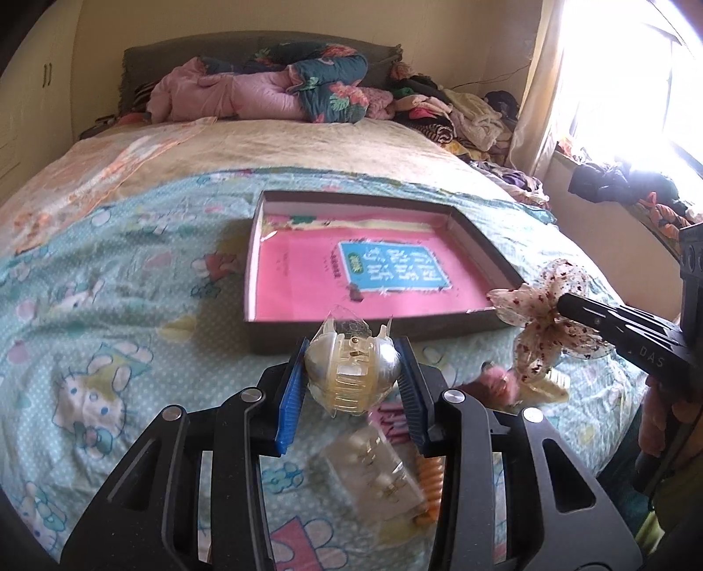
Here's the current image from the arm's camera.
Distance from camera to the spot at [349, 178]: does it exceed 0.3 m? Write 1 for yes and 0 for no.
1
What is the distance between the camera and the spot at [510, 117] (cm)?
157.4 cm
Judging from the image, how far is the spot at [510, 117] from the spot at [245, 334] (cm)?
232.8 cm
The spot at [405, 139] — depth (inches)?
41.2 in
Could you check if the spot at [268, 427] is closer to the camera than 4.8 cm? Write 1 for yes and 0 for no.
0
